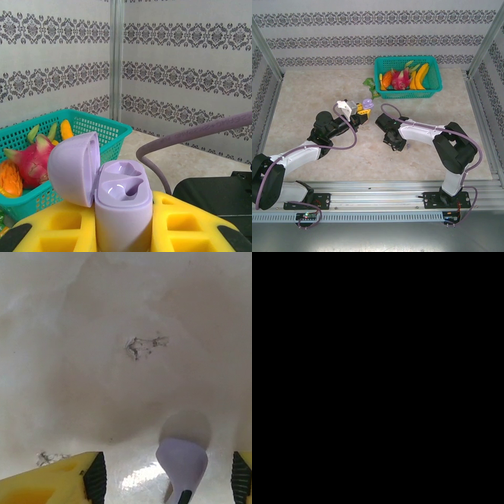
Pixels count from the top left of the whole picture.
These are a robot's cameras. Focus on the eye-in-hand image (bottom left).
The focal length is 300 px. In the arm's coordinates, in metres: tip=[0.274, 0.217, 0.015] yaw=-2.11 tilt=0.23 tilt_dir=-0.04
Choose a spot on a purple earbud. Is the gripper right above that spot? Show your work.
Purple earbud: at (181, 468)
Going straight down, the gripper lands at: (170, 466)
Gap right in the picture ~ 0.004 m
Gap up in the picture ~ 0.001 m
Picture right, in the arm's axes = (cos(yaw), sin(yaw)) = (cos(-2.11), sin(-2.11)) = (-0.513, -0.858)
Picture up, in the arm's axes = (-sin(yaw), cos(yaw)) = (0.858, -0.513)
Move = gap right * picture right + gap up * picture up = 0.004 * (-0.513, -0.858) + 0.001 * (0.858, -0.513) = (-0.001, -0.004) m
Goal = tip + move = (0.274, 0.217) + (-0.001, -0.004) = (0.273, 0.213) m
Length of the move = sqrt((-0.001)**2 + (-0.004)**2) = 0.004 m
Lined up (within 0.02 m)? 0.004 < 0.02, so yes
